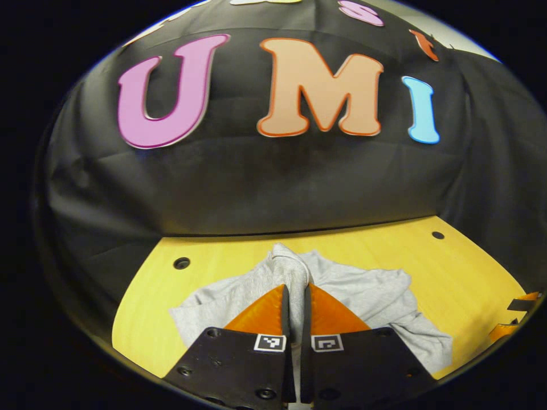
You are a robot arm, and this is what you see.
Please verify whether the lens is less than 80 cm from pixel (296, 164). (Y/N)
Y
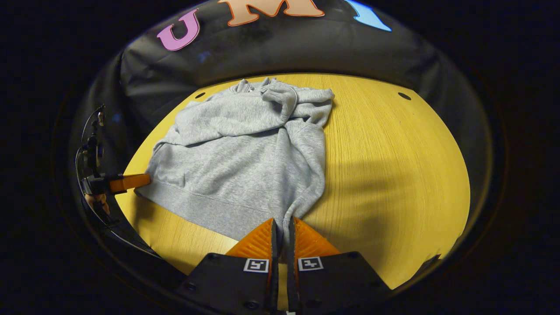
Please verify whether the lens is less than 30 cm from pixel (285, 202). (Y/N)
Y
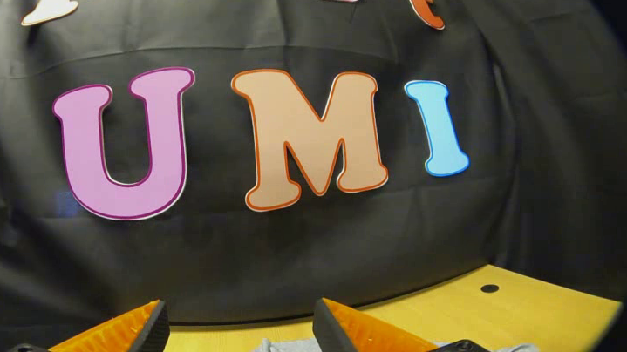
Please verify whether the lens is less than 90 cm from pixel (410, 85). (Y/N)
Y
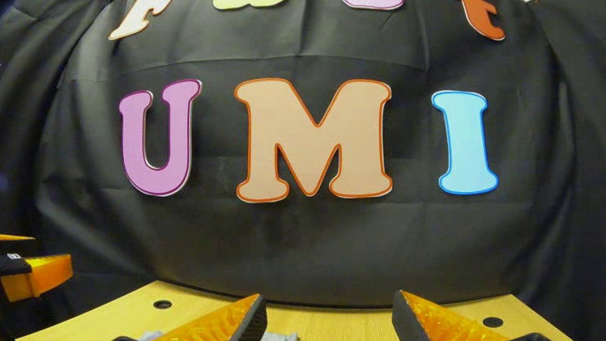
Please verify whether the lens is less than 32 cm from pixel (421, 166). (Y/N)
N
